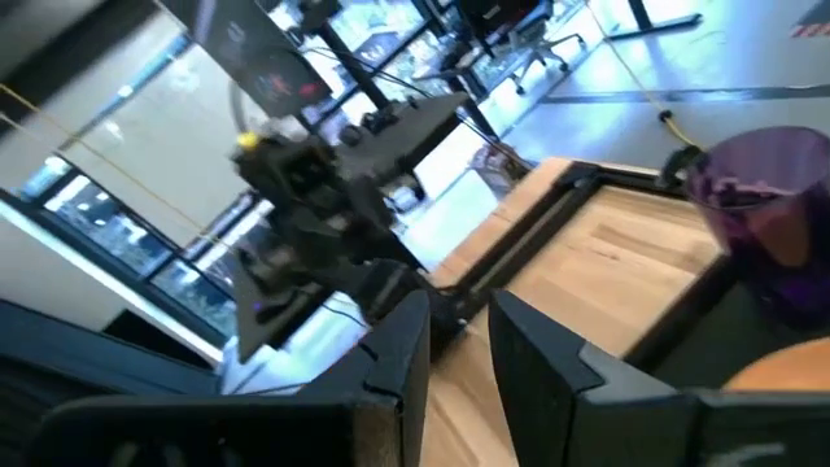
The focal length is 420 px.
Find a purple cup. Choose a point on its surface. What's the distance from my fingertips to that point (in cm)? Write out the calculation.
Where the fingertips would meet: pixel (464, 306), depth: about 10.9 cm
Purple cup: pixel (756, 180), depth: about 33.3 cm
Forward = object depth - fingertip depth = 33.3 - 10.9 = 22.4 cm
Right of the fingertips: about 25.6 cm
Down from the fingertips: about -6.1 cm
Total distance = sqrt(forward^2 + right^2 + down^2) = sqrt(22.4^2 + 25.6^2 + (-6.1)^2) = 34.6 cm
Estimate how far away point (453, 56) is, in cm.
242.9
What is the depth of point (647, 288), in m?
0.485
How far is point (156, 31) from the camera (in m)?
2.706
